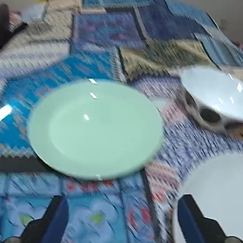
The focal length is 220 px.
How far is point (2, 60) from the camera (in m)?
0.428
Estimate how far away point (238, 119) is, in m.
0.252
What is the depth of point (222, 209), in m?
0.207
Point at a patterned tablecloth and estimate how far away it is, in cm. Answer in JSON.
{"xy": [88, 237], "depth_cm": 19.8}
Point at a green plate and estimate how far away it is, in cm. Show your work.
Pixel: (95, 131)
Opposite edges: (27, 129), (163, 129)
Size in the image = 163 - 27 = 136 px
Physical size ~ 17.8 cm
Distance from the camera = focal length * physical size / size in the image = 220 * 17.8 / 136 = 28.8 cm
